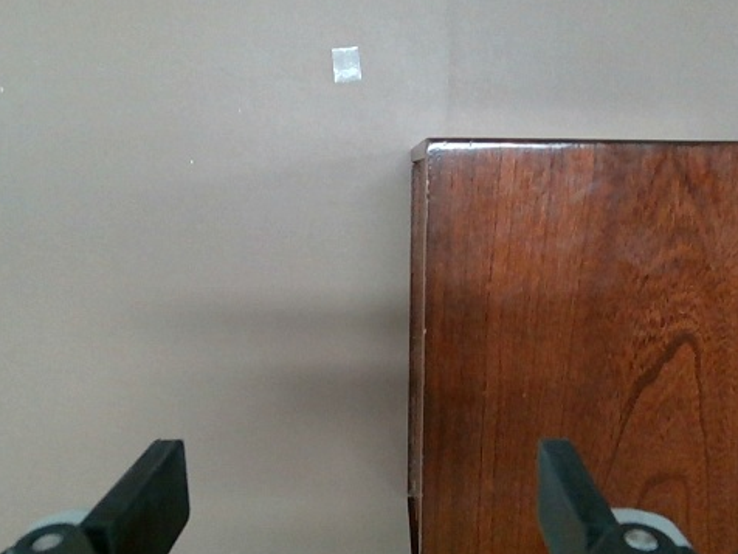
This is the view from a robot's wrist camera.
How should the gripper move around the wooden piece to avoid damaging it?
It should move slowly and avoid scraping the hard fingers along the glossy finish or knocking the edges.
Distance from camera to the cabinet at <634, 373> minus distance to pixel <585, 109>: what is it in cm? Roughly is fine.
about -18 centimetres
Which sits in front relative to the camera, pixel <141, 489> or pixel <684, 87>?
pixel <141, 489>
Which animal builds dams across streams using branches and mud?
Beavers build dams from branches and mud.
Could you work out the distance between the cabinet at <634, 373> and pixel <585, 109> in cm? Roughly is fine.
about 28 centimetres
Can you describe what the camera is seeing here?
A glossy, reddish-brown wooden piece with visible grain fills the right side of the view, set against a plain greyish surface. A small, shiny, pale patch sits on that surface near the top. Two dark gripper fingers reach in from the bottom edge.
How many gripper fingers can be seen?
Two gripper fingers can be seen.
